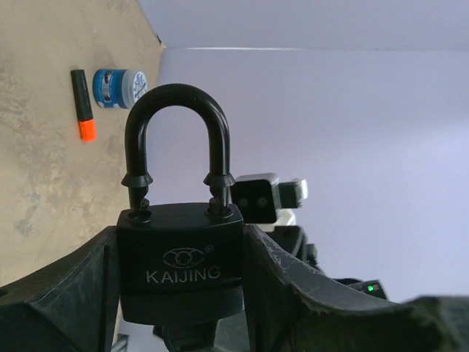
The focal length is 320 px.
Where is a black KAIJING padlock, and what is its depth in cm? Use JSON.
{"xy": [179, 273], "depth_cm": 12.3}
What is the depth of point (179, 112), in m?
0.804
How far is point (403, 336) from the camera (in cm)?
3.8
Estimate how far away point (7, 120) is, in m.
0.346
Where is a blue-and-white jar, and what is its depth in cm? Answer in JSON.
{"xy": [119, 89], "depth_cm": 49.4}
